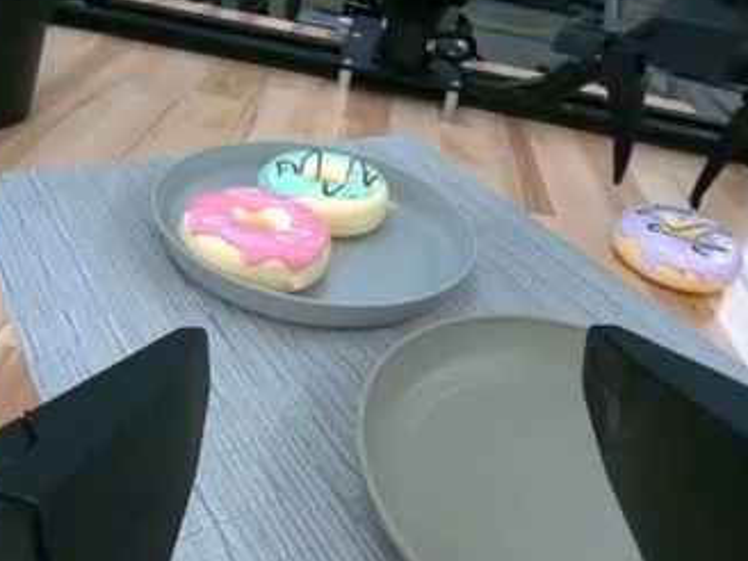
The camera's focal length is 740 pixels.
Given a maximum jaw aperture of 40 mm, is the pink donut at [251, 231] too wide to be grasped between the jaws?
Yes
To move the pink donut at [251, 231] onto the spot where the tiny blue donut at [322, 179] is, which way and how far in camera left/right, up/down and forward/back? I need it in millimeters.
right by 36, up by 33 and forward by 69
